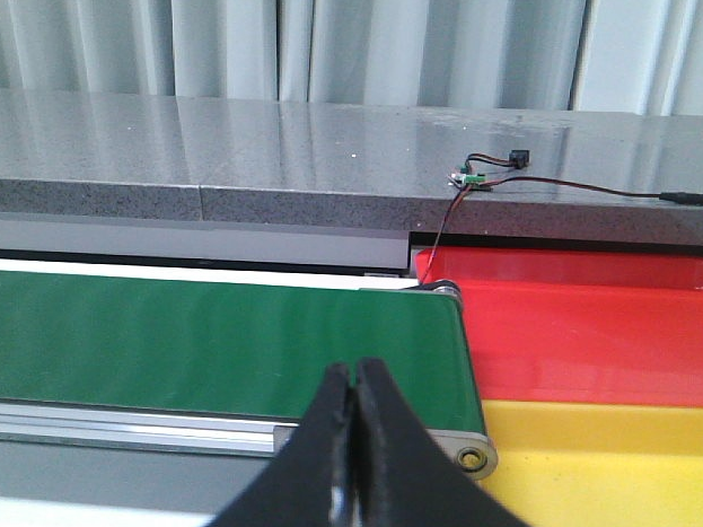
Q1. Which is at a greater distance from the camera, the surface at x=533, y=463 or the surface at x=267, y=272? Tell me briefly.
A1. The surface at x=267, y=272 sits farther back.

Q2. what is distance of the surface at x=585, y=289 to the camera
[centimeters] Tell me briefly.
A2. About 58.6 centimeters from the camera.

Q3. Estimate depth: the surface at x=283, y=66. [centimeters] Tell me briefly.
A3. The surface at x=283, y=66 sits about 107.1 centimeters away.

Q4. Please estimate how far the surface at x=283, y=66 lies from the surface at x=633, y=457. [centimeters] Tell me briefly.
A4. 92.4 centimeters

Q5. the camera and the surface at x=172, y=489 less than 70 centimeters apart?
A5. Yes.

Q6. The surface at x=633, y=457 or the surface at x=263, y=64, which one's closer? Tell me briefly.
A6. The surface at x=633, y=457 is nearer.

